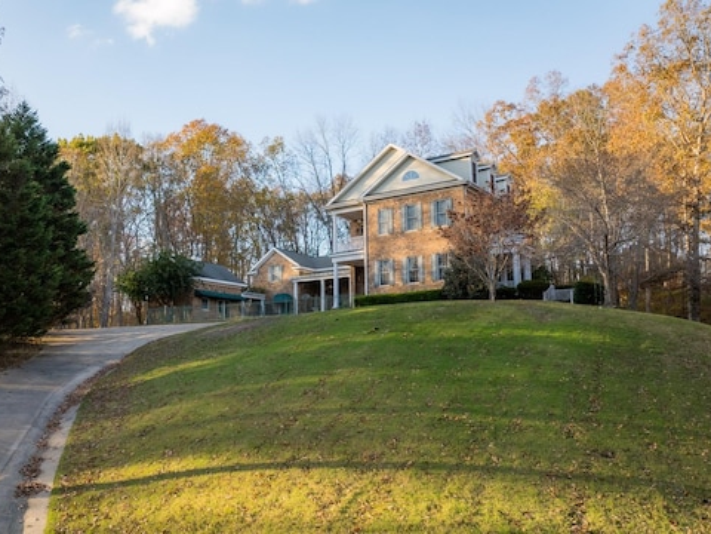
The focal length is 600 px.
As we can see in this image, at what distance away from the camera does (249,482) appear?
7981 mm

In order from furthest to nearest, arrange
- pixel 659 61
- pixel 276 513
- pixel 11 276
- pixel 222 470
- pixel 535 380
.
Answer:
pixel 659 61 > pixel 11 276 > pixel 535 380 > pixel 222 470 > pixel 276 513

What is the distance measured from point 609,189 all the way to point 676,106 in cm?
870

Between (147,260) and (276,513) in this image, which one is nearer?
(276,513)

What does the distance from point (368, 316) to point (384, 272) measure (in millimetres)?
13036

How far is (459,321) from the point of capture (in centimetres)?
1571

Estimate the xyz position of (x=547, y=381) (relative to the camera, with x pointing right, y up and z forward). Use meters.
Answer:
(3.33, -2.00, 10.77)

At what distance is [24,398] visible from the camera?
45.7 ft

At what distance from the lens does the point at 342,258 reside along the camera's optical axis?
32.6 meters

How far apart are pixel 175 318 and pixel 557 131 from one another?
2610 centimetres

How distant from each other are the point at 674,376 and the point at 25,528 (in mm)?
10792

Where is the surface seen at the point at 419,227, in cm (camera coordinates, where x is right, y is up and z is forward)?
(311, 191, 2971)

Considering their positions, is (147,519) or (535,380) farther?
(535,380)

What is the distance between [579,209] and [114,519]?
21.5 m

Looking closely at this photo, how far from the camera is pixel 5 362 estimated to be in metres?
17.9

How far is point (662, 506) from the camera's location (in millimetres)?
6888

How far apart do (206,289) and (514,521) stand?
3691 cm

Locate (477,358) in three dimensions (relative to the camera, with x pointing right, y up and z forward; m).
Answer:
(2.45, -1.84, 12.40)

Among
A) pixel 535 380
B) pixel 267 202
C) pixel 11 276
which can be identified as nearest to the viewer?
pixel 535 380

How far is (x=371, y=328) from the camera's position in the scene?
51.7 ft

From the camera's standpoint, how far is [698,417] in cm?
947

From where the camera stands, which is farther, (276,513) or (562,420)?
(562,420)

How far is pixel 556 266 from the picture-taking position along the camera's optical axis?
40961mm
